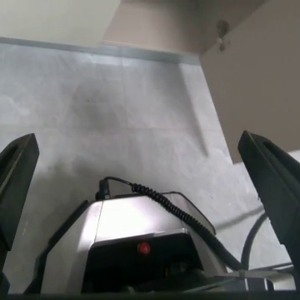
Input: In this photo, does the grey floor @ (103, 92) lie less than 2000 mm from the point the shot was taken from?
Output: Yes
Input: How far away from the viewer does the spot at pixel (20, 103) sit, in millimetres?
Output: 796 mm
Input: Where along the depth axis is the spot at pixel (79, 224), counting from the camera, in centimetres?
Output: 56.8 cm
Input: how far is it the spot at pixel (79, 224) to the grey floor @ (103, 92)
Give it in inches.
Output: 20.1 in
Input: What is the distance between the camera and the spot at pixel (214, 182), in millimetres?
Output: 1065 mm
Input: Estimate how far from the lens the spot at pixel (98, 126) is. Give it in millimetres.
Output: 898 mm
